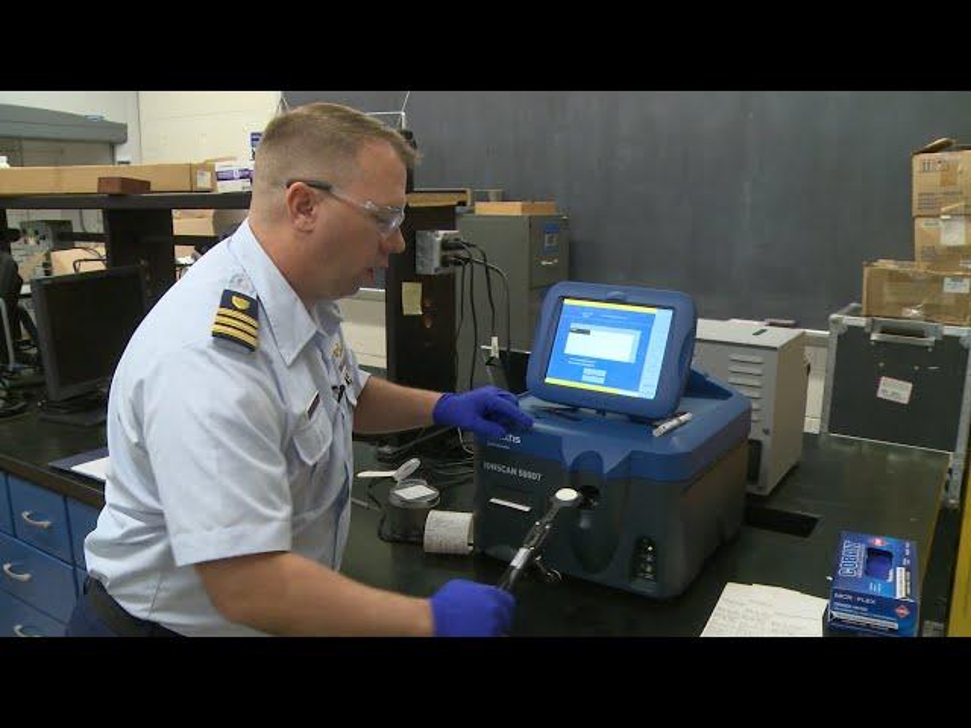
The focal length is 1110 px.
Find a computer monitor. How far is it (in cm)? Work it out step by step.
Position in the image: (613, 348)
Edges: (533, 348), (692, 349)
Size in the image = sqrt((692 - 533)^2 + (349 - 348)^2) = 159 px
Actual size ≈ 29.5 cm
Distance = focal length * actual size / size in the image = 1110 * 29.5 / 159 = 205.9 cm
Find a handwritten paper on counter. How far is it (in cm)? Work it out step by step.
Position in the image: (765, 613)
Edges: (712, 613), (824, 611)
Size in the image = sqrt((824 - 712)^2 + (613 - 611)^2) = 112 px
Actual size ≈ 19.1 cm
Distance = focal length * actual size / size in the image = 1110 * 19.1 / 112 = 189.3 cm
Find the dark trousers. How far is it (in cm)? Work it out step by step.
Position in the image: (108, 618)
Edges: (75, 607), (181, 636)
Size in the image = sqrt((181 - 75)^2 + (636 - 607)^2) = 110 px
Actual size ≈ 18.7 cm
Distance = focal length * actual size / size in the image = 1110 * 18.7 / 110 = 188.7 cm
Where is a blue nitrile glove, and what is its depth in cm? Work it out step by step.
Position in the image: (481, 411)
Edges: (434, 408), (531, 417)
Size in the image = sqrt((531 - 434)^2 + (417 - 408)^2) = 97 px
Actual size ≈ 18.7 cm
Distance = focal length * actual size / size in the image = 1110 * 18.7 / 97 = 214.0 cm
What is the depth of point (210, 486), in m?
1.564
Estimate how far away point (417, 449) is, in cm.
264.1
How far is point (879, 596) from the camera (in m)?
1.698
